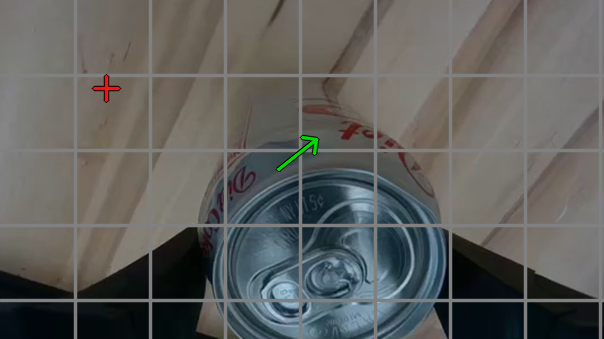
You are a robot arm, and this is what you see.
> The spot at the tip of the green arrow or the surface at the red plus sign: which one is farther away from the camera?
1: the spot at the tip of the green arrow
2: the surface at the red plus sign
2
